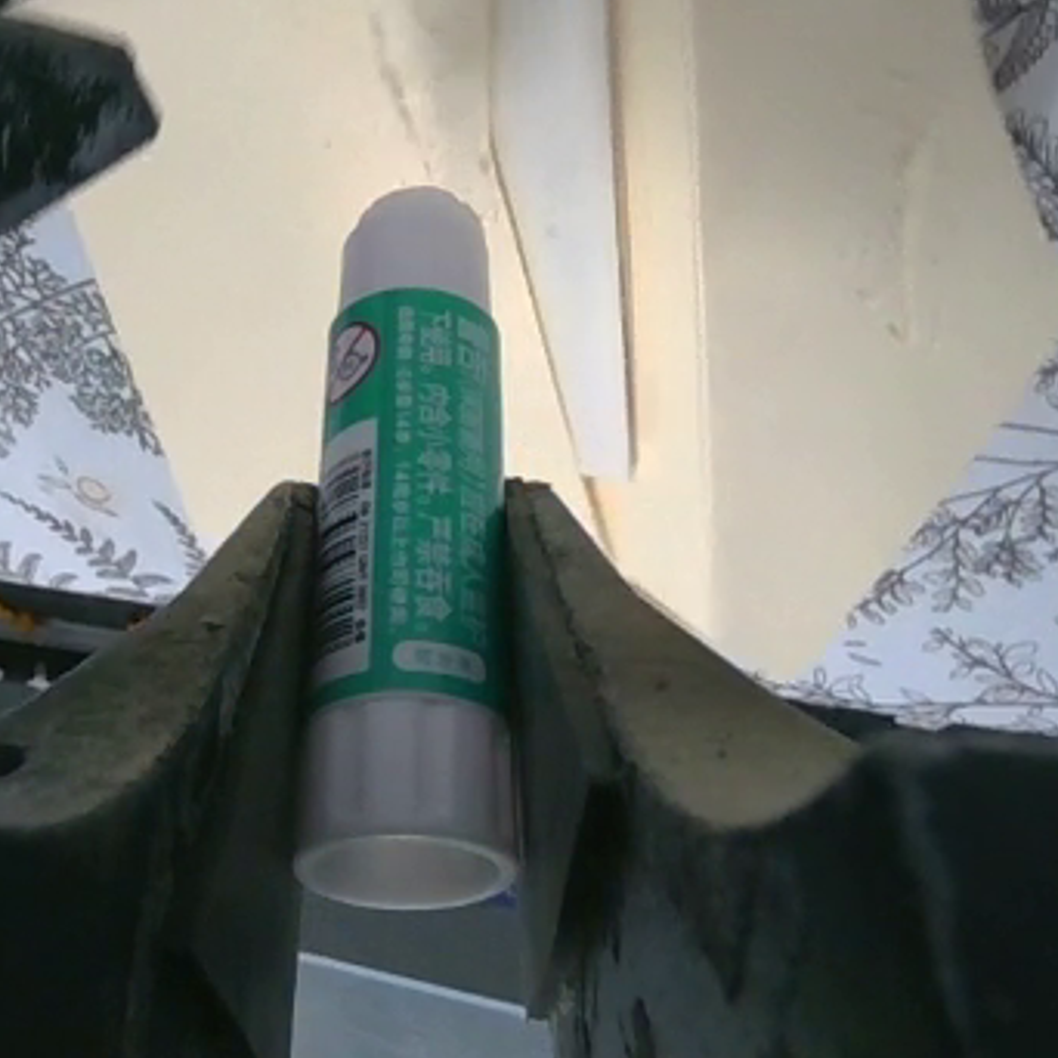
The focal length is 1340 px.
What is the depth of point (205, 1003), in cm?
7.3
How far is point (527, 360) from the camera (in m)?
0.23
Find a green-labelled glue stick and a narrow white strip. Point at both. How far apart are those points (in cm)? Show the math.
Green-labelled glue stick: pixel (416, 462), depth ≈ 13.1 cm
Narrow white strip: pixel (549, 57), depth ≈ 18.7 cm
Gap across the image ≈ 5.5 cm
Depth gap = 18.7 - 13.1 = 5.6 cm
Total distance = sqrt(gap across the image^2 + depth gap^2) = sqrt(5.5^2 + 5.6^2) = 7.8 cm
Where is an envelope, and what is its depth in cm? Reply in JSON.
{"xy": [827, 211], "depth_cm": 18.9}
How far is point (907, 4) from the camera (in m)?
0.17
